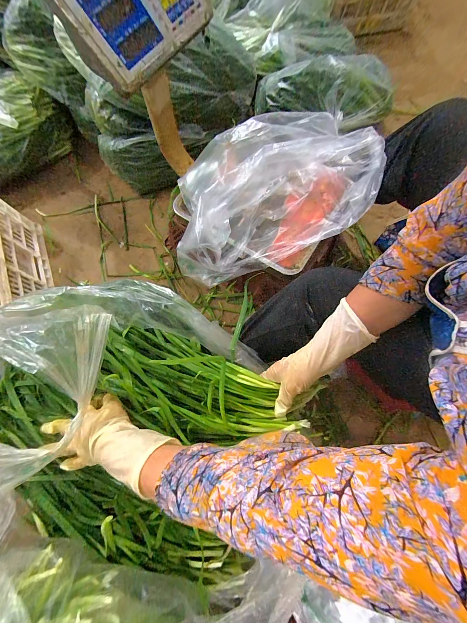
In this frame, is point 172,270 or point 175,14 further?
point 172,270

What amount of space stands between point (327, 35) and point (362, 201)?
0.761m

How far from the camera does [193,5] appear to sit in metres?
0.435

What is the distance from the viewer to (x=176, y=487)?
0.767 ft

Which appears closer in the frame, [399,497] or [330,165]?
[399,497]

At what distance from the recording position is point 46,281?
2.549 feet

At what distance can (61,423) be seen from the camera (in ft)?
1.229

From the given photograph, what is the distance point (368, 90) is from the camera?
0.768 metres

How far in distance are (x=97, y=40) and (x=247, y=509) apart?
0.602 meters

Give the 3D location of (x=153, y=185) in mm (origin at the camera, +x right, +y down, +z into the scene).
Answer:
(-269, -421, 856)

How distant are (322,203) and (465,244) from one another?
0.374m

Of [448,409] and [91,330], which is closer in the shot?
[448,409]

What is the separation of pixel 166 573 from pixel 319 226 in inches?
28.50

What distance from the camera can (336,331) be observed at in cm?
33.9

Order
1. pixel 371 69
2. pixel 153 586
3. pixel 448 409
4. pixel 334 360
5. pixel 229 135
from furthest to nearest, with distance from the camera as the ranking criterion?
pixel 371 69 → pixel 229 135 → pixel 153 586 → pixel 334 360 → pixel 448 409

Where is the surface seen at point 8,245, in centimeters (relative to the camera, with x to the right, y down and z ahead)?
(-60.8, -17.8, 69.2)

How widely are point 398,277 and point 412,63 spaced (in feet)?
4.563

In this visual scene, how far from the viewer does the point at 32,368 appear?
272 millimetres

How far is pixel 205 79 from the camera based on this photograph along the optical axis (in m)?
0.649

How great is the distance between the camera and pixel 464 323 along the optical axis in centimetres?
23.6

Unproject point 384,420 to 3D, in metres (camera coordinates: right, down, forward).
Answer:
(0.410, 0.296, 0.692)

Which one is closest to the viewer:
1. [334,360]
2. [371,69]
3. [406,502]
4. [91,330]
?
[406,502]

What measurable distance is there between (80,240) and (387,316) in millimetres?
910
